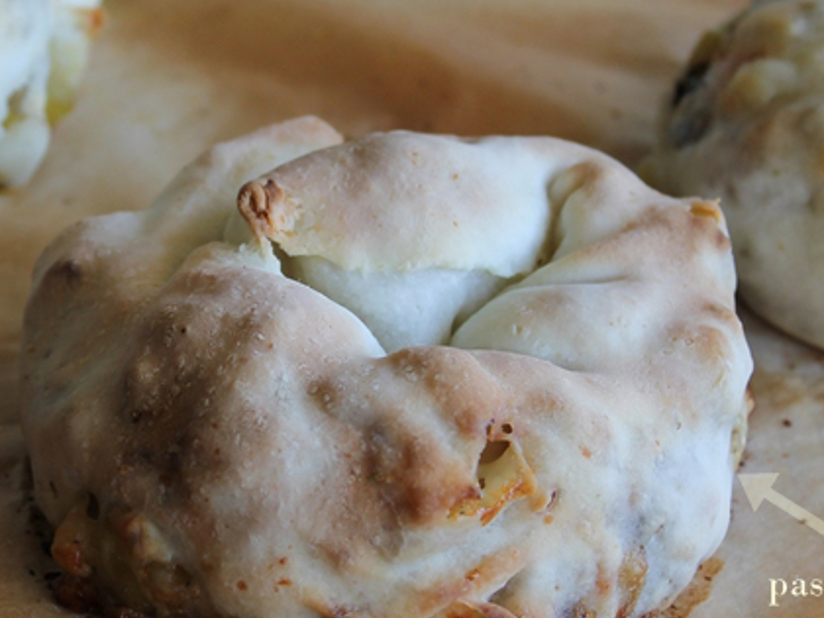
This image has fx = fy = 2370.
Please report the distance between the lens and the thick dough pastry at (387, 397). [inches] Roughly is fine. Tell me briefly. The thick dough pastry at (387, 397) is at a depth of 13 in.
